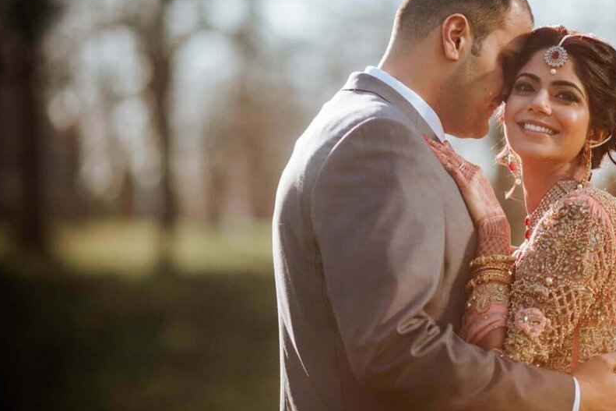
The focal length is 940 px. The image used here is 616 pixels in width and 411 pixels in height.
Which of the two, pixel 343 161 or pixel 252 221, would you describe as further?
pixel 252 221

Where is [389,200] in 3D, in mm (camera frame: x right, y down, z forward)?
(220, -15, 2514)

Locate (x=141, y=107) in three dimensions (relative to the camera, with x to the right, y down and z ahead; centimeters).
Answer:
(-401, -237, 2278)

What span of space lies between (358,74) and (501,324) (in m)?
0.90

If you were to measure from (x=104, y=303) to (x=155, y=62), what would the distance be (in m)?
3.85

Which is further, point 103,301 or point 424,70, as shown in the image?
point 103,301

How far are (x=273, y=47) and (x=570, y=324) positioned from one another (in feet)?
42.6

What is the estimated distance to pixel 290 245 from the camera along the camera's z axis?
281cm

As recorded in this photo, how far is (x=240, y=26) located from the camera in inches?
576

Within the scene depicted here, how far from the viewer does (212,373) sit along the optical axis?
37.0 feet

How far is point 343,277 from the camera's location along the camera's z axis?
8.29 feet

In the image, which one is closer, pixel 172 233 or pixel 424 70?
pixel 424 70

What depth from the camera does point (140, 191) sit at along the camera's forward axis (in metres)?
40.3

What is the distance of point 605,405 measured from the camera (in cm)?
282

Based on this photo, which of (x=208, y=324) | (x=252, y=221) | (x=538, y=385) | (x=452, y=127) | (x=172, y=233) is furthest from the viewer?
(x=252, y=221)

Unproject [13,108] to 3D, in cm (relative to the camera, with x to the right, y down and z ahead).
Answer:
(-881, -293, 2858)

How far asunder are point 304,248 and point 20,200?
44.2 feet

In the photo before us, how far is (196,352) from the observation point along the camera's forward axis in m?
11.7

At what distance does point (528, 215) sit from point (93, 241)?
1782 centimetres

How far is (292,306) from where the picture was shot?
9.41ft

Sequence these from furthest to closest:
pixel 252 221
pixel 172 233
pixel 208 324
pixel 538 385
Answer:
pixel 252 221, pixel 172 233, pixel 208 324, pixel 538 385

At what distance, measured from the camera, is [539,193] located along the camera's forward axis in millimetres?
3356

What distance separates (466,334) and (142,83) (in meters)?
15.0
